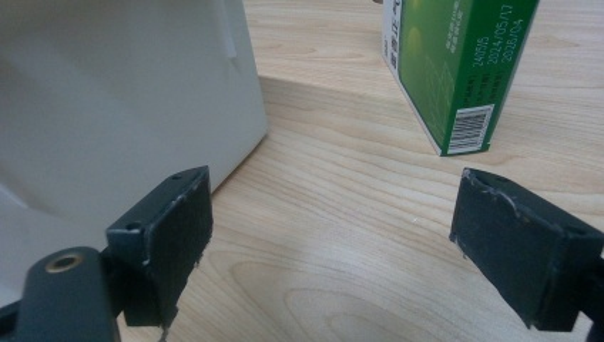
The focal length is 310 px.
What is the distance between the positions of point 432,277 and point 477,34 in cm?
10.6

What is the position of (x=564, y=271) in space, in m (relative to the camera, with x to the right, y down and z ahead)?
(0.053, 0.020, 0.061)

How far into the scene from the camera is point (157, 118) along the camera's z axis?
133mm

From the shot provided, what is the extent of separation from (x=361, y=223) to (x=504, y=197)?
3.43 inches

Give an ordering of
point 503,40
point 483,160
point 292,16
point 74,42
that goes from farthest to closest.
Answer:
point 292,16
point 483,160
point 503,40
point 74,42

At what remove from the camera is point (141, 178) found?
0.136 metres

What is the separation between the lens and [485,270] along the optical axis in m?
0.082

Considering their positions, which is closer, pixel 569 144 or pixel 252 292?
pixel 252 292

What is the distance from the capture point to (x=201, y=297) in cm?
13.8

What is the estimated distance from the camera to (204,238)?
0.292 ft

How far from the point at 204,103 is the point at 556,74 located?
25.2 cm

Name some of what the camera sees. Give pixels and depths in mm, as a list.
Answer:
- carton (457, 64): 143 mm
- box wall (121, 93): 116 mm

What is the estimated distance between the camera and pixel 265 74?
28.5 centimetres

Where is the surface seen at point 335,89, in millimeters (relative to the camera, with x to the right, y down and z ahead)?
(28, -66, 252)

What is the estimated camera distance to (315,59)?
0.964ft

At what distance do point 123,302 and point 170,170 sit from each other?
91mm

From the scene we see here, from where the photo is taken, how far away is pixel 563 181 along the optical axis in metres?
0.159

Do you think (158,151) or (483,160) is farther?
(483,160)
